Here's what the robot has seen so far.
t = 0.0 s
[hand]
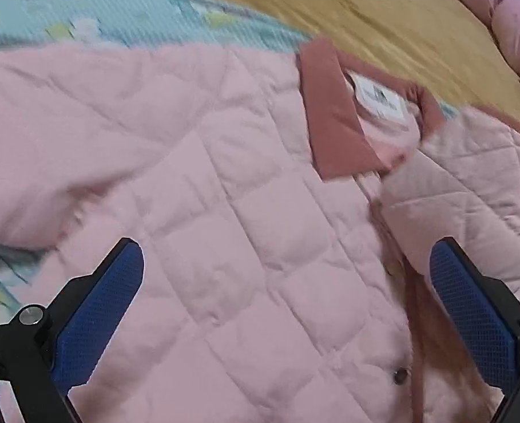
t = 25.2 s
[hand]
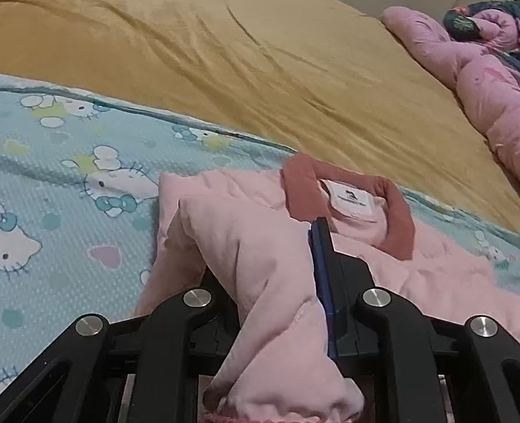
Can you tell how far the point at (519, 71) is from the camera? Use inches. About 41.1 in.
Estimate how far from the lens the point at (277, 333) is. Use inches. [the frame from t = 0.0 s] Depth: 9.3 in.
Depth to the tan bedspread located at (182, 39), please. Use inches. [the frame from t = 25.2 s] Somewhere near 26.1 in.
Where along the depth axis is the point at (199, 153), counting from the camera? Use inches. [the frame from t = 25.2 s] The camera is 19.2 in from the point at (199, 153).
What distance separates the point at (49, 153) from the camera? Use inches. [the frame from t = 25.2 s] I'd say 14.8 in.
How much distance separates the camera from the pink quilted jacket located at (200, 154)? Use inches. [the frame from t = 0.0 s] About 10.5 in.
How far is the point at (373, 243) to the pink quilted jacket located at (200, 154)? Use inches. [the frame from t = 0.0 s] Estimated: 6.6 in.
